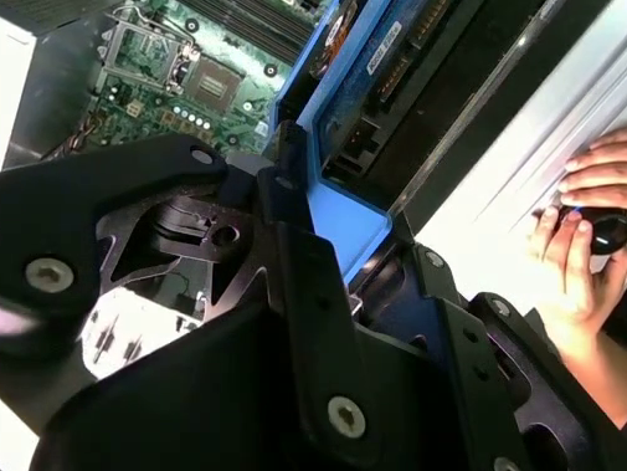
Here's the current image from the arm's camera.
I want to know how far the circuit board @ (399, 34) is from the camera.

127 millimetres, roughly.

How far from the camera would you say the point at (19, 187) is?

I'd say 76 millimetres.

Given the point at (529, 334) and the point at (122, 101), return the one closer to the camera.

Pretty sure it's the point at (529, 334).

